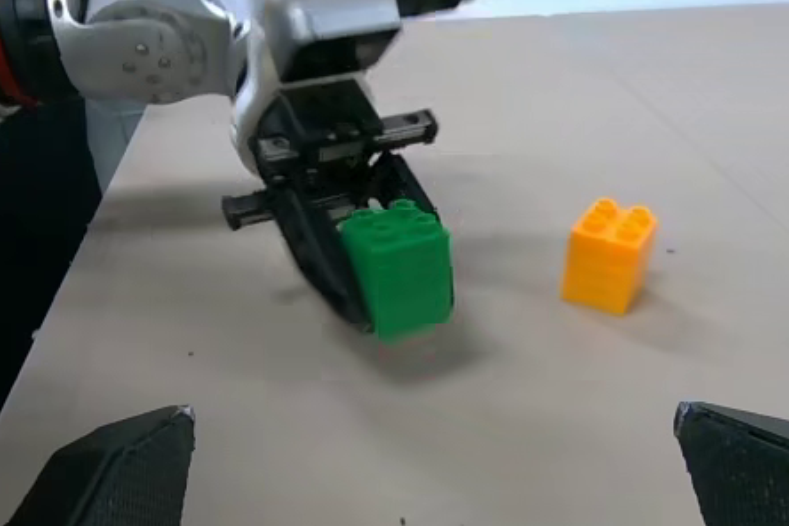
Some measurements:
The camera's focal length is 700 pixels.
- In a mirrored copy of this image, which would be further right, the green cube @ 397,246 or the orange-yellow cube @ 610,244?
- The green cube.
- Is pulling the orange-yellow cube @ 610,244 to the right in the photo a way to move it away from the green cube @ 397,246?
- Yes.
